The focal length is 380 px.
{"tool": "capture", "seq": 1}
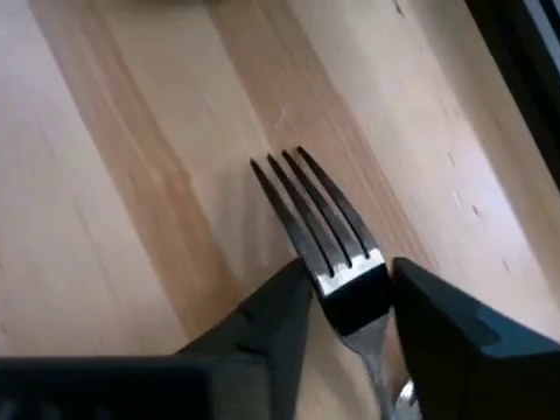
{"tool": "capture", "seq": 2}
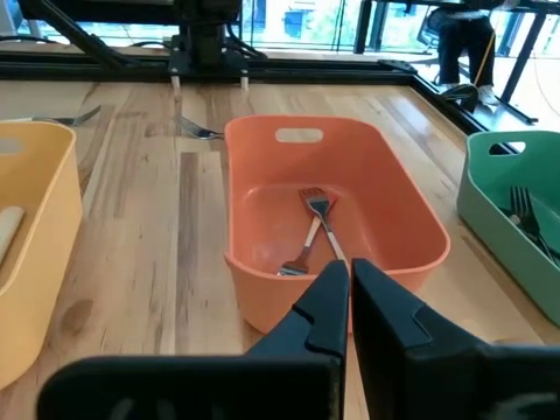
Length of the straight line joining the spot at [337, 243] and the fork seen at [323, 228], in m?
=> 0.021
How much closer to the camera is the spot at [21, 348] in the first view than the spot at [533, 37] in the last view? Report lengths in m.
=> 2.621
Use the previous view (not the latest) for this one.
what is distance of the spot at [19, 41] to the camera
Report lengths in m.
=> 0.102
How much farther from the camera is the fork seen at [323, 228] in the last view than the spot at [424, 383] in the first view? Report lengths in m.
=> 0.273
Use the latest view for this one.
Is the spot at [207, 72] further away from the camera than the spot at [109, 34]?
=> no
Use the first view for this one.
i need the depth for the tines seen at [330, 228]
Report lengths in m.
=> 0.096
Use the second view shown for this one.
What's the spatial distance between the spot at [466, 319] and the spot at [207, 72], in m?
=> 0.516
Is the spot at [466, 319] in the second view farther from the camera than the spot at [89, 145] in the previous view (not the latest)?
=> yes
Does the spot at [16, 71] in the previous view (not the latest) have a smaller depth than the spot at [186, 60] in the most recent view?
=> yes
